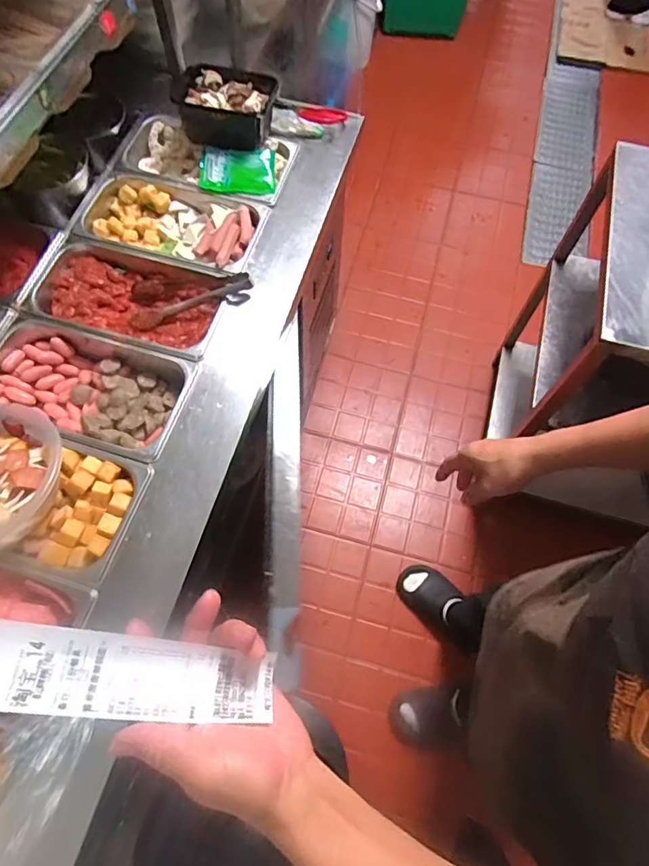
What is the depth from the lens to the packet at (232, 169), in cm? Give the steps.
Edges: (199, 172), (275, 172)
Real size parallel to the image plane: about 14.2 cm
Size in the image = 275 - 199 = 76 px
Focal length: about 510 px
Depth = focal length * real size / size in the image = 510 * 14.2 / 76 = 95.3 cm
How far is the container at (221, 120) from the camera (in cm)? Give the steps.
Edges: (173, 97), (276, 97)
Real size parallel to the image plane: about 19.6 cm
Size in the image = 276 - 173 = 103 px
Depth = focal length * real size / size in the image = 510 * 19.6 / 103 = 97.0 cm
